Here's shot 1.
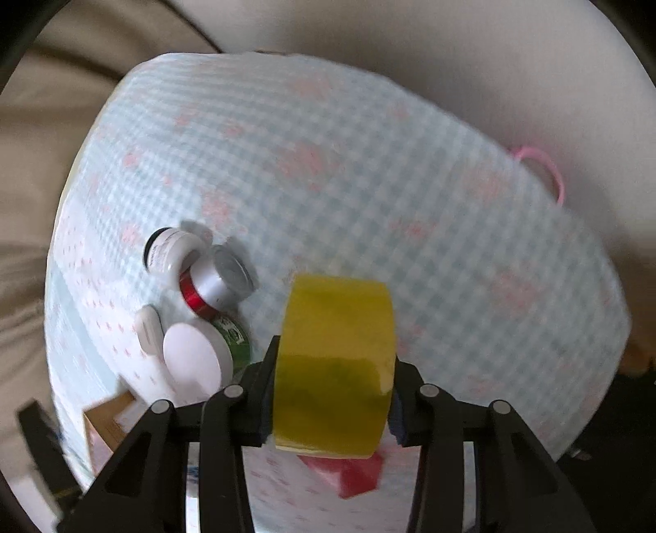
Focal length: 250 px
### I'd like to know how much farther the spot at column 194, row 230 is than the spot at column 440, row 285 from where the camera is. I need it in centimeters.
4.4

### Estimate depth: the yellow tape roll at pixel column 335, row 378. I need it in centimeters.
8.2

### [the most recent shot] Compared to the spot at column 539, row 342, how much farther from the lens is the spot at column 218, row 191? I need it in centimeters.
5.7

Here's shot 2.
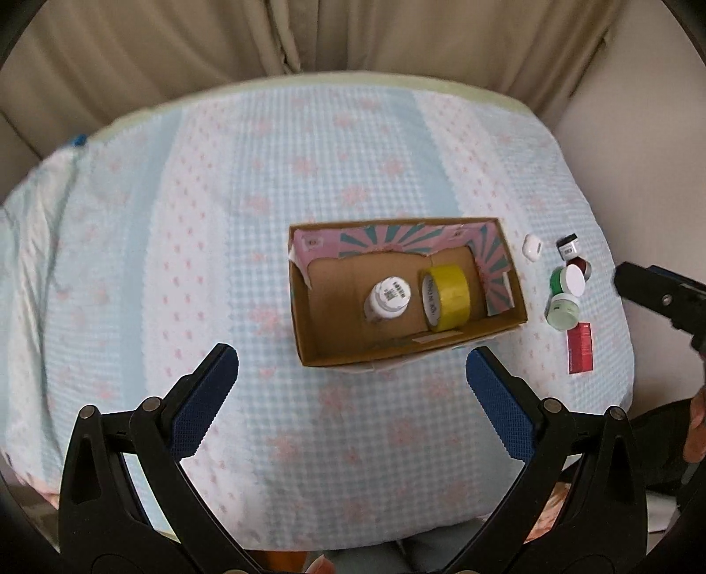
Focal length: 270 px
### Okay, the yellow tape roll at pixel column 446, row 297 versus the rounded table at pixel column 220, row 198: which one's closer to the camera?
yellow tape roll

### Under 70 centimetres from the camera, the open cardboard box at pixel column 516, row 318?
yes

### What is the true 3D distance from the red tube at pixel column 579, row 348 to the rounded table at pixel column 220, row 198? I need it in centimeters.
73.4

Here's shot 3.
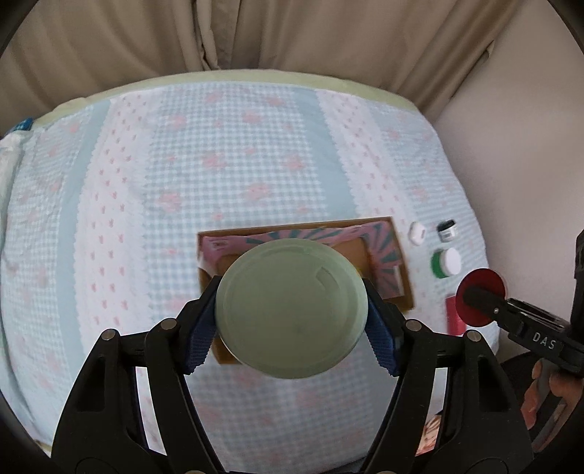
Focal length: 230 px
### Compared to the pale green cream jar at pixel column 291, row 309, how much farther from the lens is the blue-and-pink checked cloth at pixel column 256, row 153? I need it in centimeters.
35.1

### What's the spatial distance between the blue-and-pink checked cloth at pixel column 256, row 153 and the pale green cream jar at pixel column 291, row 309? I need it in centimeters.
40.3

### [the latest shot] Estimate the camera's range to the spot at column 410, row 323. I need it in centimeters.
7.3

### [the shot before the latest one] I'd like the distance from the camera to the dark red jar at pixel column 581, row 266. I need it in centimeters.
43.6

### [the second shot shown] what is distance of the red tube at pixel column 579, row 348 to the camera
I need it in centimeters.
38.3

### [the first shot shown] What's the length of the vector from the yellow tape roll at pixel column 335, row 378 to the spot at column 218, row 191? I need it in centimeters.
19.9

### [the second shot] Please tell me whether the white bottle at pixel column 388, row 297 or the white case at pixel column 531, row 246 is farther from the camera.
white case

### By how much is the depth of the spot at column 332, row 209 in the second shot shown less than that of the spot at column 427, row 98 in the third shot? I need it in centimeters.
27.2

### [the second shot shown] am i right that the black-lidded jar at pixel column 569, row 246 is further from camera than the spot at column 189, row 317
yes

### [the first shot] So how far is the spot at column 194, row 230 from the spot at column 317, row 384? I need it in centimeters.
20.1

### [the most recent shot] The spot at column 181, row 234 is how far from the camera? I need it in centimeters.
34.9

